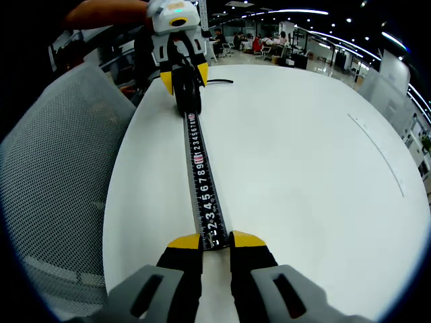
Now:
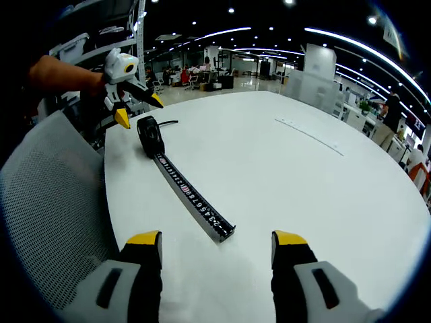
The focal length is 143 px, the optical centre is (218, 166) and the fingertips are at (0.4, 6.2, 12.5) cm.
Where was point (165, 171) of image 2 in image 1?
[187, 131]
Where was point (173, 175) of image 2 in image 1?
[193, 138]
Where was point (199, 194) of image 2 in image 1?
[211, 173]
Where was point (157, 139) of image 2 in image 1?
[192, 94]
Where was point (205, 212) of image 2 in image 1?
[206, 202]
